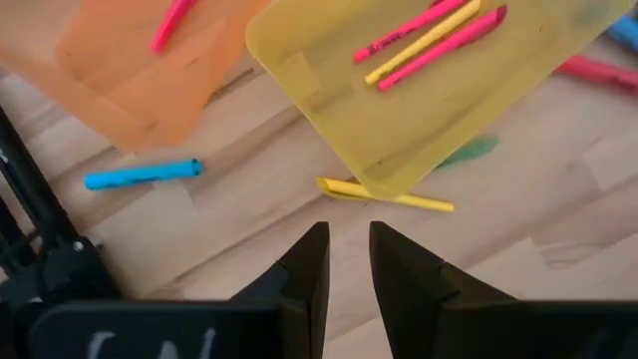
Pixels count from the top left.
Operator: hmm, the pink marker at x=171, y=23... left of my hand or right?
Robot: Left
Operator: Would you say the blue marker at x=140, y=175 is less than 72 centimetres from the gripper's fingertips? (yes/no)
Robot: Yes
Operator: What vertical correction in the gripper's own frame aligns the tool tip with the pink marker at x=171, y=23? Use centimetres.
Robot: Up: 9.6 centimetres
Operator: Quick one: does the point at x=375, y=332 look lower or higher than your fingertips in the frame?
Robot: Lower
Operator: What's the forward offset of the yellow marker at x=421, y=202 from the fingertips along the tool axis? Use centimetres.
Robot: 19.6 centimetres
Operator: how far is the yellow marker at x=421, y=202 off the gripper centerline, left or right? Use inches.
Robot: Right: 3.4 inches
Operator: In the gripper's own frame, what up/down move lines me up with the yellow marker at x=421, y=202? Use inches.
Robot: Down: 2.8 inches
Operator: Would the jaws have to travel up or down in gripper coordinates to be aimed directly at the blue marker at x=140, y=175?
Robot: Down
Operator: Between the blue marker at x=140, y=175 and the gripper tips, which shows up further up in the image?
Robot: The blue marker at x=140, y=175
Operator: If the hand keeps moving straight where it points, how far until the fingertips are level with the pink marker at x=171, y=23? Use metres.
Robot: 0.260 metres
